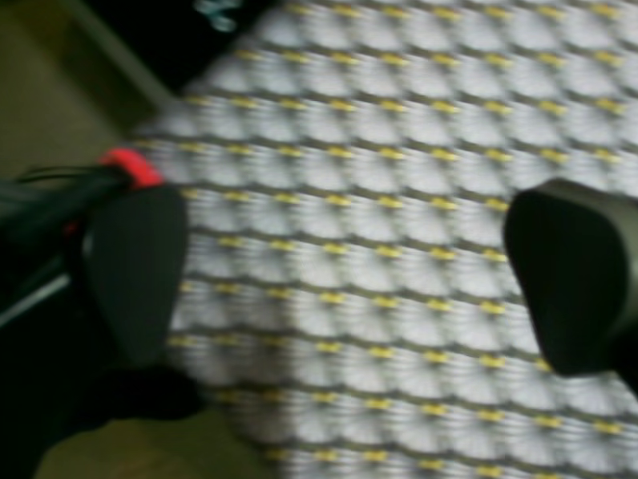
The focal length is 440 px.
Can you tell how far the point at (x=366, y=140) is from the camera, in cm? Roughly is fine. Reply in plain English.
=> The depth is 25 cm.
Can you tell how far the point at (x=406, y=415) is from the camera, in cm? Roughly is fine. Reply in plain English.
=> The depth is 23 cm.
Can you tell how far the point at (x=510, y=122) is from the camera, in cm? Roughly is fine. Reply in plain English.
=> The depth is 23 cm.
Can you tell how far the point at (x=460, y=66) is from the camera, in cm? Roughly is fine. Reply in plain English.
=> The depth is 24 cm.
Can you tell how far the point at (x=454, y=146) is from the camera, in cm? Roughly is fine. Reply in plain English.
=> The depth is 24 cm.
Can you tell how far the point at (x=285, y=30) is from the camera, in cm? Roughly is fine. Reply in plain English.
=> The depth is 26 cm.
